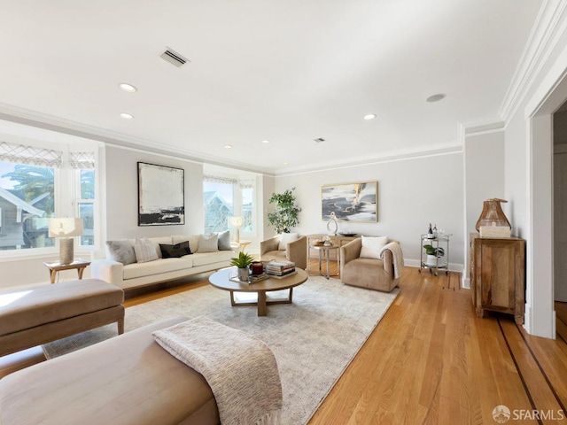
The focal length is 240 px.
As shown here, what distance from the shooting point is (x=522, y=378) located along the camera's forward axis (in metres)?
1.75

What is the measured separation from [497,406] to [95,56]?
4.05 meters

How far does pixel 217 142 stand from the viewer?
15.3 feet

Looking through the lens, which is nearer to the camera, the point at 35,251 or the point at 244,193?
the point at 35,251

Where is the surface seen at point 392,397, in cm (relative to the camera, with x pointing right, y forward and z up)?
(73, 159, -124)

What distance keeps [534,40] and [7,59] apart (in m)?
4.51

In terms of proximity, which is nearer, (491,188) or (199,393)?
(199,393)

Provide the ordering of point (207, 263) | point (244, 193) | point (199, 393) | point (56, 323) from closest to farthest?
point (199, 393) → point (56, 323) → point (207, 263) → point (244, 193)

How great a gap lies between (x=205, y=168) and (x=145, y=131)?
2419mm

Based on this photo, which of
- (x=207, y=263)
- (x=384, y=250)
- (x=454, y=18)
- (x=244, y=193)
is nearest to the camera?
(x=454, y=18)

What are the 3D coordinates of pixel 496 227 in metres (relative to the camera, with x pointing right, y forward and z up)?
(2.43, 2.72, -0.18)

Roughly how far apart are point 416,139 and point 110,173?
5619 millimetres

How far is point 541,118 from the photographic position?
2.30 meters

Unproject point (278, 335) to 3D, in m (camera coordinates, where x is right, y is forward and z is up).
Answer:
(-0.05, 2.42, -1.25)

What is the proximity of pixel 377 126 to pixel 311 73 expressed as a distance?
1.92m

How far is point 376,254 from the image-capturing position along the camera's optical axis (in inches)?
158

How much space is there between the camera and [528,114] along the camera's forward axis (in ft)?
7.75

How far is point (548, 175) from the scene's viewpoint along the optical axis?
2.26 metres

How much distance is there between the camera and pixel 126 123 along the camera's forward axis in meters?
3.68

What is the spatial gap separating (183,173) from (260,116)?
8.55 feet

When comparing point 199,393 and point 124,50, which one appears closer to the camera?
point 199,393

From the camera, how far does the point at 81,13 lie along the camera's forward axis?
167cm

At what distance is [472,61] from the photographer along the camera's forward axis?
2211 mm
